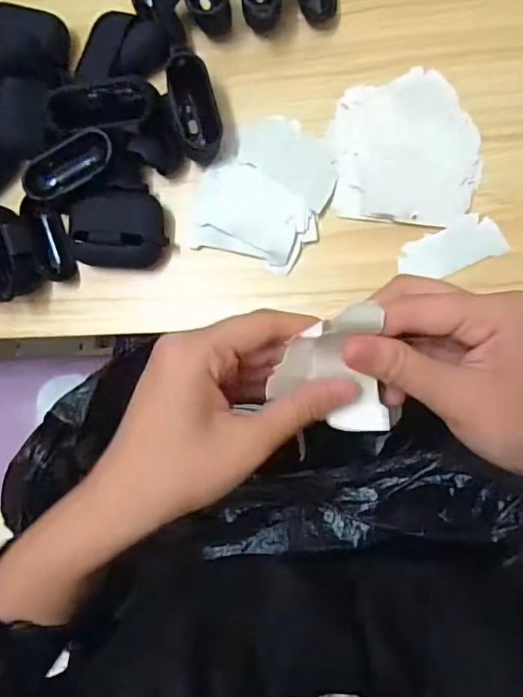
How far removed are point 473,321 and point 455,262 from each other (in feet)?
0.506

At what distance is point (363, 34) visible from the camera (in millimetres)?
366

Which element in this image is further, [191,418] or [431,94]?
[431,94]

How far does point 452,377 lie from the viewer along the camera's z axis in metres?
0.217

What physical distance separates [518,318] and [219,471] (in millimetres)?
135

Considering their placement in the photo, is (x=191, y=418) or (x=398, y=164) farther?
(x=398, y=164)

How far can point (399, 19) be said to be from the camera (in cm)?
36.3

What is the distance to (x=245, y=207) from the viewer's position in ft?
1.171

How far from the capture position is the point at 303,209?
13.97 inches

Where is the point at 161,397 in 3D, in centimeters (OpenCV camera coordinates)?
(-4.0, 2.0, 21.0)

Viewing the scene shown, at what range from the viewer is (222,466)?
0.214 metres

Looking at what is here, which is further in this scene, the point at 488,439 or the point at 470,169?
the point at 470,169

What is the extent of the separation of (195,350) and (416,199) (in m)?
0.212

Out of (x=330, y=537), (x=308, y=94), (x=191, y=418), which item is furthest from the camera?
(x=308, y=94)

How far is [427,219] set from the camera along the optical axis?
351mm

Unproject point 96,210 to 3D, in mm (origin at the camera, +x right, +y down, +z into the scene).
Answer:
(-110, -91, 350)

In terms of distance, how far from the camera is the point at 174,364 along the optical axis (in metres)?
0.209

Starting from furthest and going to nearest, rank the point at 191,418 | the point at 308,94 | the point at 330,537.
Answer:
the point at 308,94 > the point at 330,537 > the point at 191,418

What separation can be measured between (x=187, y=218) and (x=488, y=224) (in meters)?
0.203

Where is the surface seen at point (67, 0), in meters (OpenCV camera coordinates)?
(-0.143, -0.257, 0.391)

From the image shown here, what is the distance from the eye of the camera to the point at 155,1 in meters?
0.371

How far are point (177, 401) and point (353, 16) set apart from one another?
31.1cm

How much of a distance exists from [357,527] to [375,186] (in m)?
0.222
